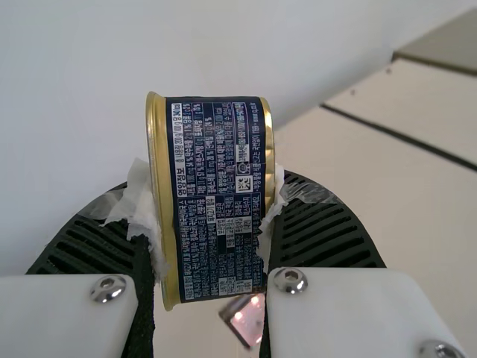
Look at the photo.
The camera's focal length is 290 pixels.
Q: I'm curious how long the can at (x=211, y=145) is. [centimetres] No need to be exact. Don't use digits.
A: Eight centimetres.
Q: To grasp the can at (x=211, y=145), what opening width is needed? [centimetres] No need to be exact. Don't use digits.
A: Four centimetres.
